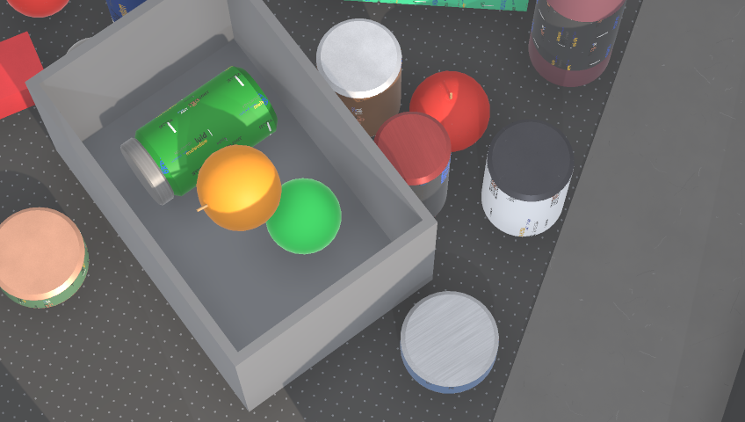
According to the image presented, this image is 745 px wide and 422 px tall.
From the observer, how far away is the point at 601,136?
2.53 meters

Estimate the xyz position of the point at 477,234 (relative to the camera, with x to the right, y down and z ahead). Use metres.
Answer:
(0.094, 0.021, 1.782)

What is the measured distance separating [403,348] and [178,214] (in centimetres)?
24.1

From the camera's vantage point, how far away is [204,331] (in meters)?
1.62

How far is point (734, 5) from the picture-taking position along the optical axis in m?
2.58

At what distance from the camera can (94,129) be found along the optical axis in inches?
70.86

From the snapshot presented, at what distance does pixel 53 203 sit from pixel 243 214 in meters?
0.21

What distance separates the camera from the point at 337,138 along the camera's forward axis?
67.04 inches

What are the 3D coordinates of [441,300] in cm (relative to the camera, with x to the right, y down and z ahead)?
(6.0, 7.7, 172.7)

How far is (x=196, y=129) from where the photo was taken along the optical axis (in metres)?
1.74

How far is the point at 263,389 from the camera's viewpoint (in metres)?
1.70

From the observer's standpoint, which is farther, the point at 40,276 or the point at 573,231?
the point at 573,231

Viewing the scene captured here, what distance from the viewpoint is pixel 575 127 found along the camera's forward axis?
181.2 centimetres

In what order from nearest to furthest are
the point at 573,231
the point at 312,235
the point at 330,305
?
the point at 330,305 < the point at 312,235 < the point at 573,231

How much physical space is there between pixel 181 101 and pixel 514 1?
32.1 centimetres

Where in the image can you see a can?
[449, 342]

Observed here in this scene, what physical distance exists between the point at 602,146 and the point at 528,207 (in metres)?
0.85

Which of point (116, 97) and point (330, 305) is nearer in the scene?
point (330, 305)
